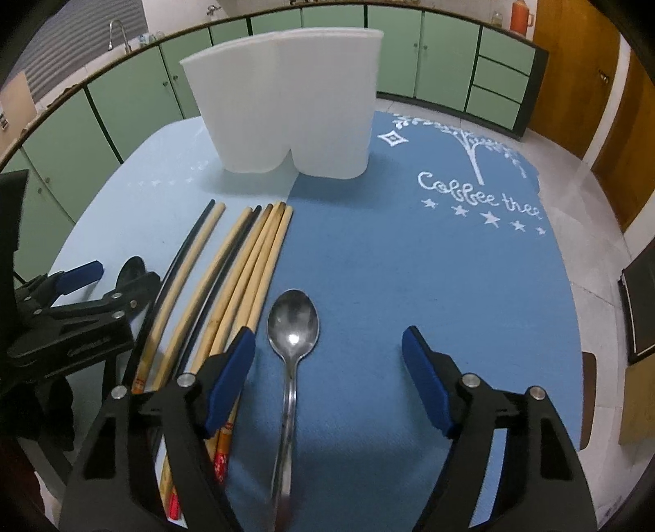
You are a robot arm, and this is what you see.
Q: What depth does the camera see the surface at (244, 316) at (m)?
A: 0.140 meters
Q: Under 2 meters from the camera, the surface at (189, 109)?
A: Yes
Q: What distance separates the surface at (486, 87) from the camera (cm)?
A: 105.7 centimeters
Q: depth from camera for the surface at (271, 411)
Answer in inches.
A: 4.5 inches
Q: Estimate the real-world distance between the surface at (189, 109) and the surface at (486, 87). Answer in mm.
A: 1920 millimeters
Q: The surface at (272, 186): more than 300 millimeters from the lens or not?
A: No
